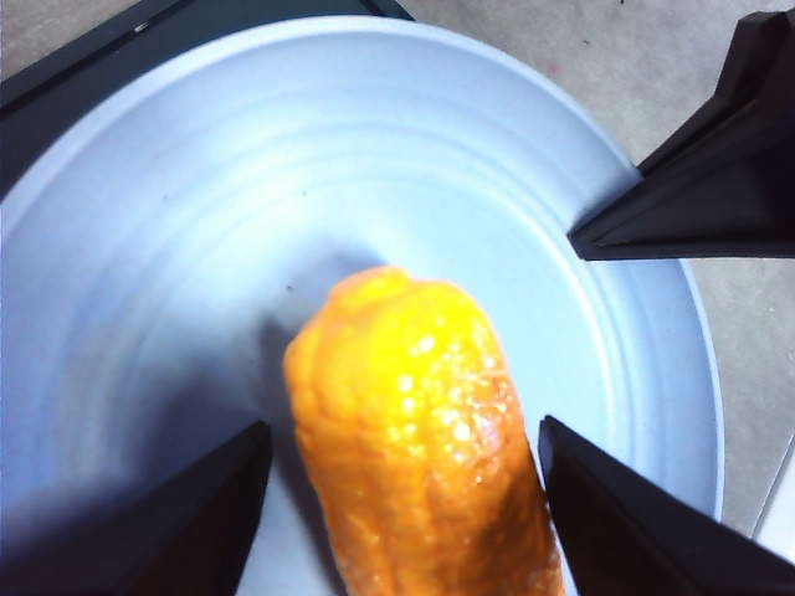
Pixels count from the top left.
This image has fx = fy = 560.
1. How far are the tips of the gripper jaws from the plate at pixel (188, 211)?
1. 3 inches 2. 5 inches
1
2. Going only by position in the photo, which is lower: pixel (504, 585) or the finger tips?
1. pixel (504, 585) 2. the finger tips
1
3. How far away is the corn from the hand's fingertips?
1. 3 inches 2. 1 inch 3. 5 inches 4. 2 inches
2
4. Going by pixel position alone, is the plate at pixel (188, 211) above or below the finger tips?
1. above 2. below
1
